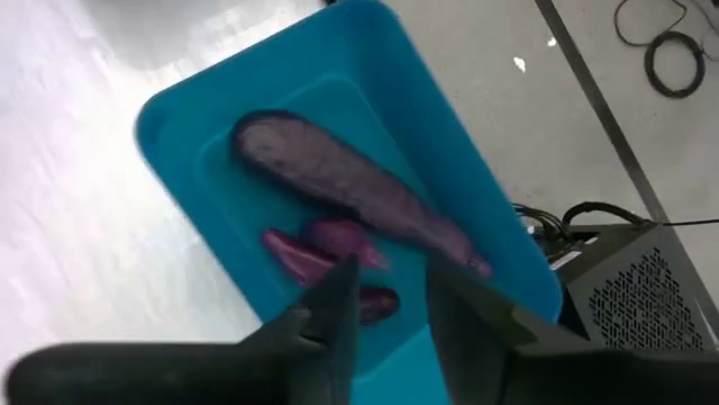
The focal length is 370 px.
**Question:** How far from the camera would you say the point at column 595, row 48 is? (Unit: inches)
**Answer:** 53.6

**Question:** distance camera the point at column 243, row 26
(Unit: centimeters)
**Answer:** 21.8

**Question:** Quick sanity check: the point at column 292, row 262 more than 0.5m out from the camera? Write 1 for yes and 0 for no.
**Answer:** 0

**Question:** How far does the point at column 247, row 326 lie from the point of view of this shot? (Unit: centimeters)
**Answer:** 20.5

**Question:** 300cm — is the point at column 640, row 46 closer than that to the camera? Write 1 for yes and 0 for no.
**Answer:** 1

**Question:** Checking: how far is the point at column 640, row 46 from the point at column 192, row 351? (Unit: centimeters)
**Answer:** 189.0

